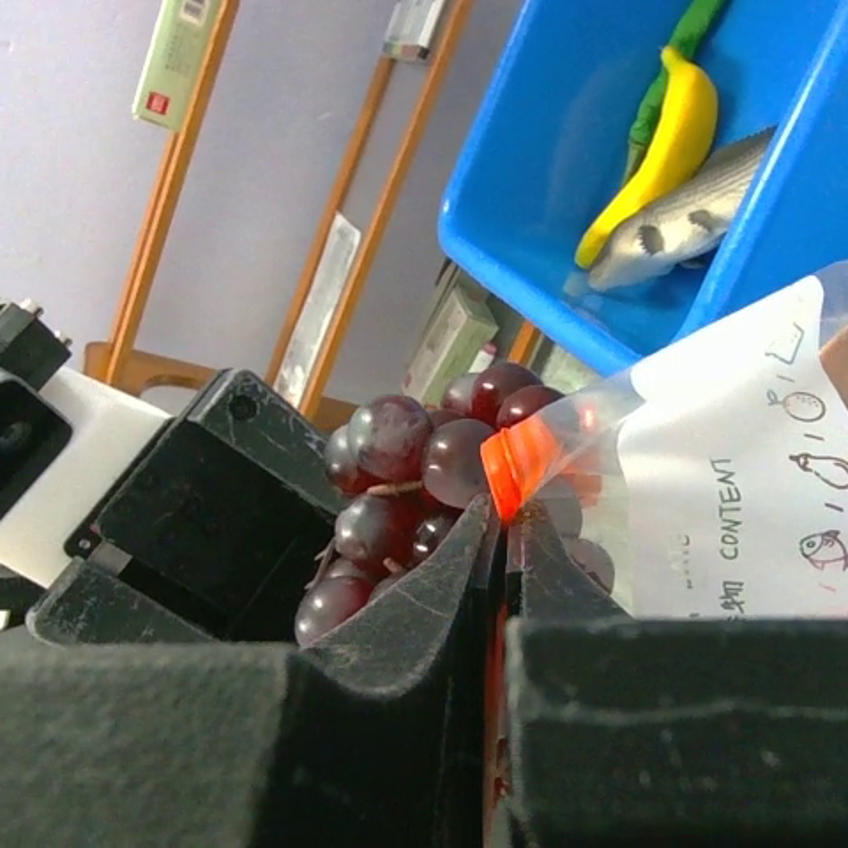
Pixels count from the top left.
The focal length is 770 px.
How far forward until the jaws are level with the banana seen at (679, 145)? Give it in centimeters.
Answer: 38 cm
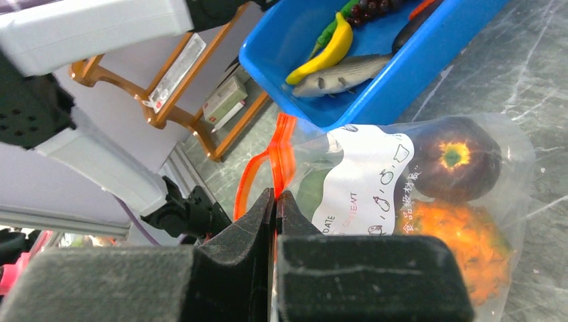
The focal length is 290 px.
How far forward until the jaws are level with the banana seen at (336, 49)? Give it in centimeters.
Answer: 40 cm
